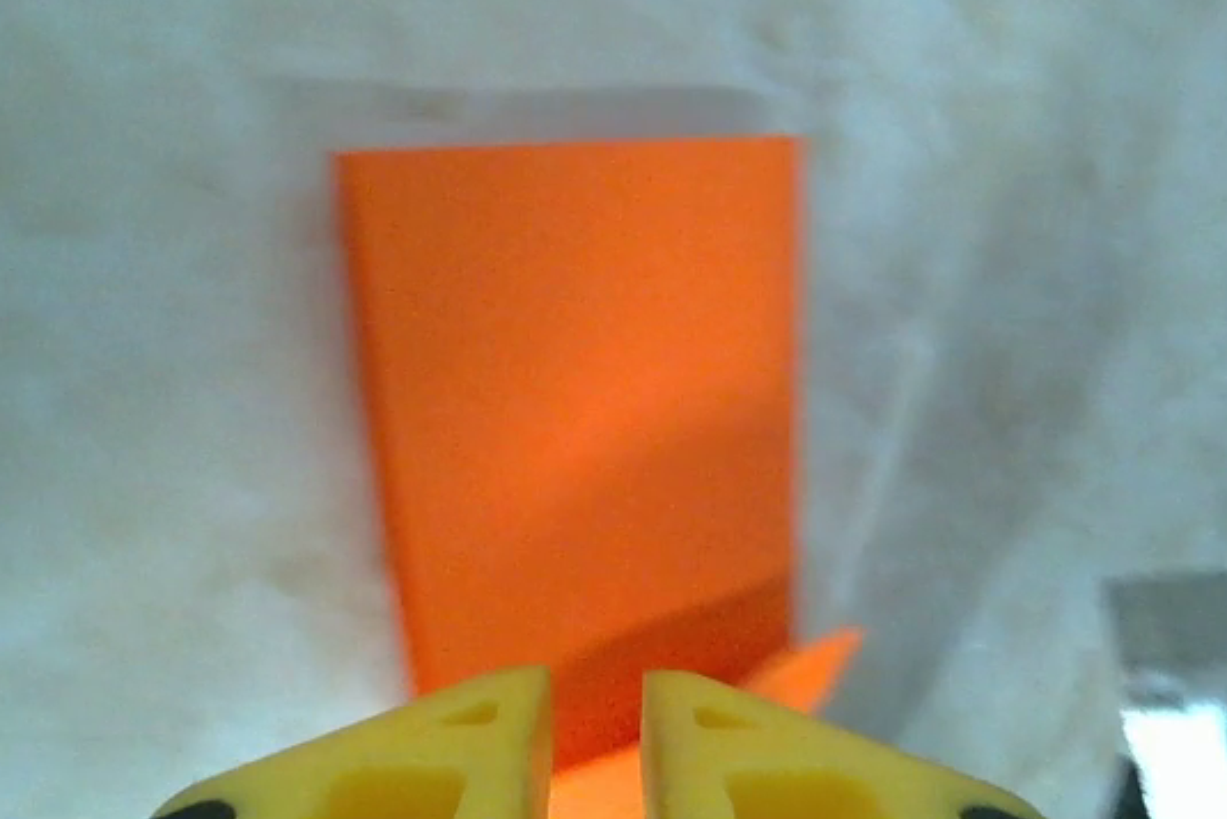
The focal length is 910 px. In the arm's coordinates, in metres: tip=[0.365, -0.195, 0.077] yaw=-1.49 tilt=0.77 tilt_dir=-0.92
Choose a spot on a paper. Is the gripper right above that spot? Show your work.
Paper: at (585, 400)
Going straight down, the gripper lands at: (340, 576)
Offset right in the image ~ 0.045 m
Offset up in the image ~ 0.025 m
Image right, in the arm's axes = (cos(yaw), sin(yaw)) = (cos(-1.49), sin(-1.49)) = (0.081, -0.997)
Image up, in the arm's axes = (-sin(yaw), cos(yaw)) = (0.997, 0.081)
Move = offset right * image right + offset up * image up = 0.045 * (0.081, -0.997) + 0.025 * (0.997, 0.081) = (0.029, -0.043) m
Goal = tip + move = (0.365, -0.195) + (0.029, -0.043) = (0.394, -0.238) m
Distance to move = sqrt(0.029**2 + (-0.043)**2) = 0.052 m
Lined up (within 0.02 m)? 0.052 >= 0.02, so no
